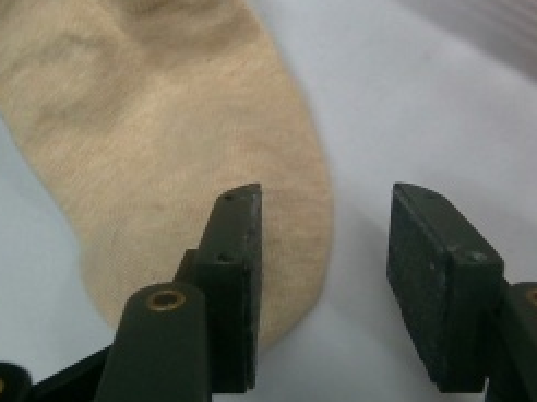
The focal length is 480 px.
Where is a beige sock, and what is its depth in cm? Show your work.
Location: (145, 90)
Edge pixels: (43, 179), (279, 61)
Size in pixels = sqrt((279 - 43)^2 + (179 - 61)^2) = 264 px
True size: about 8.0 cm
Depth = focal length * true size / size in pixels = 480 * 8.0 / 264 = 14.5 cm
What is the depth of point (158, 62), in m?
0.141
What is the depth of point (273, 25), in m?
0.153
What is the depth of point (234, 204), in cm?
9.1
